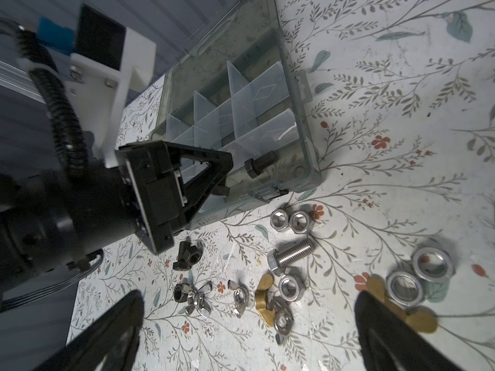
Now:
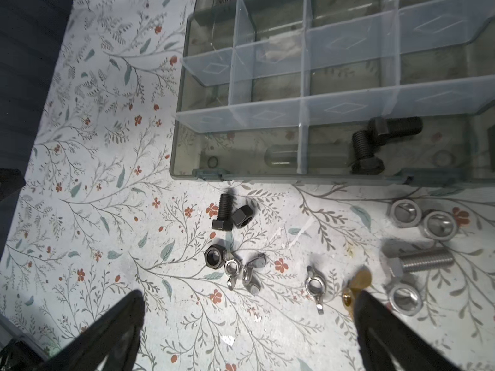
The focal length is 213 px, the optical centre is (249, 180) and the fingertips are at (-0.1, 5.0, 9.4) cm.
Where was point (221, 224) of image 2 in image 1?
[177, 265]
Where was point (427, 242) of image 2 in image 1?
[302, 237]
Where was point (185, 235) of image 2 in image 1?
[166, 282]
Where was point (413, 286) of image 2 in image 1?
[297, 276]
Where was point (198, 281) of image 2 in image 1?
[175, 317]
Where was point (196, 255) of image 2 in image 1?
[172, 296]
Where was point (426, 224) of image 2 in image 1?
[291, 224]
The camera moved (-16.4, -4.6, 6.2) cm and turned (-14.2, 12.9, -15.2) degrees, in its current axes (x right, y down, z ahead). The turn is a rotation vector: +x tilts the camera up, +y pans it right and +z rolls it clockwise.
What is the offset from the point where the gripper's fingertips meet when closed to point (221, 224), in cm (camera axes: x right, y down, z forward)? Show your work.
Match in image 1: (177, 265)
Lens distortion: small
Corrected for the turn = (177, 265) rotated by (14.2, -12.9, 15.2) degrees = (110, 186)
Shift in x = 110 − 221 = -111 px
Pixels from centre = 110 − 249 = -139 px
Depth = (focal length × move right − pixels from centre × move ahead) / shift = (213 × (-16.4) − (-139) × 6.2) / (-111) = (-3493.2 − (-861.8)) / (-111) = -2631.4 / (-111) = 23.7 cm
Right of the camera ≈ -3.1 cm
Down from the camera ≈ 4.5 cm
From the fingertips = (right, down, depth) − fingertips = (-3.1, 4.5, 23.7) − (-0.1, 5.0, 9.4) = (-3.0, -0.5, 14.3) cm
Between the fingers? no
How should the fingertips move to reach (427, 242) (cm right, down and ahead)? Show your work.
Match in image 1: (302, 237)
Lens distortion: small
Corrected for the turn = (302, 237) rotated by (14.2, -12.9, 15.2) degrees = (243, 188)
Shift in x = 243 − 427 = -184 px
Pixels from centre = 243 − 249 = -6 px
Depth = (focal length × move right − pixels from centre × move ahead) / shift = (213 × (-16.4) − (-6) × 6.2) / (-184) = (-3493.2 − (-37.2)) / (-184) = -3456 / (-184) = 18.8 cm
Right of the camera ≈ 15.8 cm
Down from the camera ≈ 5.1 cm
From the fingertips = (right, down, depth) − fingertips = (15.8, 5.1, 18.8) − (-0.1, 5.0, 9.4) = (15.9, 0.1, 9.4) cm
Between the fingers? no
